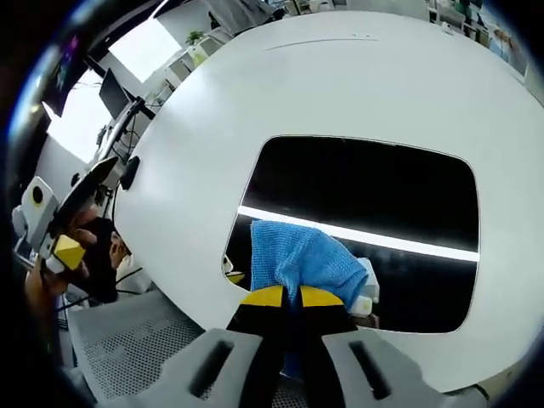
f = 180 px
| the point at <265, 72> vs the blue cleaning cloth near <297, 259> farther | the point at <265, 72> |
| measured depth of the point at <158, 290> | 189 mm |
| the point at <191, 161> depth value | 248 mm |
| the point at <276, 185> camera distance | 172 mm |
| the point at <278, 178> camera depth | 174 mm |
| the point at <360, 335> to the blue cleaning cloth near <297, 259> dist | 65 mm |
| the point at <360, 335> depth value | 55 mm |
